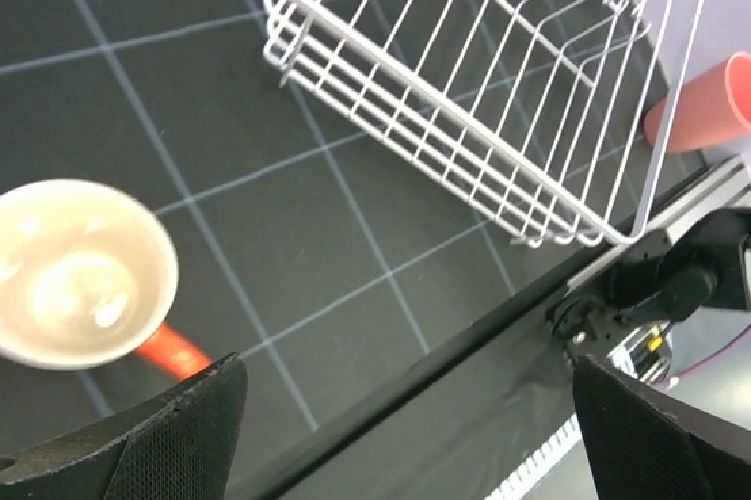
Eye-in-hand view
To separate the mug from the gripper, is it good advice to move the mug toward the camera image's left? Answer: yes
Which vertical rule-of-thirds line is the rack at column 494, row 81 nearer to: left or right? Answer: right
